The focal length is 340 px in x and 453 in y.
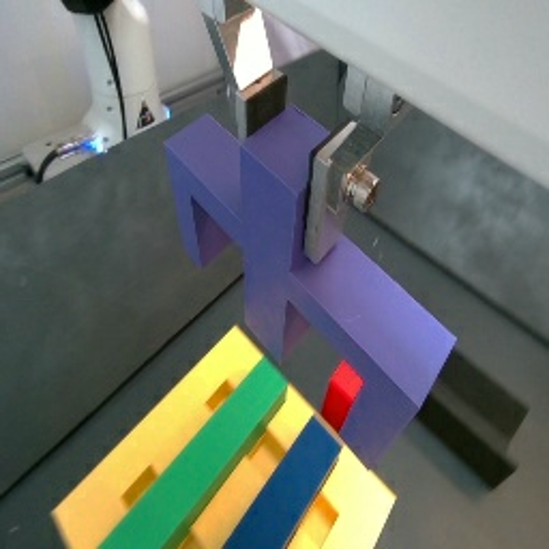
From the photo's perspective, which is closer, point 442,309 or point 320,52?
point 442,309

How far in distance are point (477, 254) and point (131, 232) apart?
547 mm

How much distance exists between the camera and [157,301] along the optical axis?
45.9cm

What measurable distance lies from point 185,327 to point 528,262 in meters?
0.542

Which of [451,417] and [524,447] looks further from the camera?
[524,447]

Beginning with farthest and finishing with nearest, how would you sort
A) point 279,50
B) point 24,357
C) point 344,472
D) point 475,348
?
point 279,50, point 475,348, point 24,357, point 344,472

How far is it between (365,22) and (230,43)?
0.218ft

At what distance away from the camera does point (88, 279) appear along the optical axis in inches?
16.12

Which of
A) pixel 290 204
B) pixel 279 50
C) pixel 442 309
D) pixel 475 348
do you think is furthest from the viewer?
pixel 279 50

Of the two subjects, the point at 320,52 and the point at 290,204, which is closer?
the point at 290,204

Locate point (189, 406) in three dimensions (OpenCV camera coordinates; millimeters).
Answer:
(-86, 107, 368)

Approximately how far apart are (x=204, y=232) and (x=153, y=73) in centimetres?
43.5

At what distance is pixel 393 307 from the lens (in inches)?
5.50

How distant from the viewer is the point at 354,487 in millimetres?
332

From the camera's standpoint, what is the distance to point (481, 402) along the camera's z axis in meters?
0.434

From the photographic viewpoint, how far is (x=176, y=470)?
30.5 cm

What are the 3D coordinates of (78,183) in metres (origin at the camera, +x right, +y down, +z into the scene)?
(-0.232, -0.086, 0.407)

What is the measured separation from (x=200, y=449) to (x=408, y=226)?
48.2cm

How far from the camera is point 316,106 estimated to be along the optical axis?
2.155 ft

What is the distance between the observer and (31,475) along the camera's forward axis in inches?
14.61

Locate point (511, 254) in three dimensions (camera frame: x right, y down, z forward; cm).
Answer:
(39.6, -2.8, 54.1)

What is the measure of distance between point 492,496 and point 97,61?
0.683 metres

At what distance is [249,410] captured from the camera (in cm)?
34.0
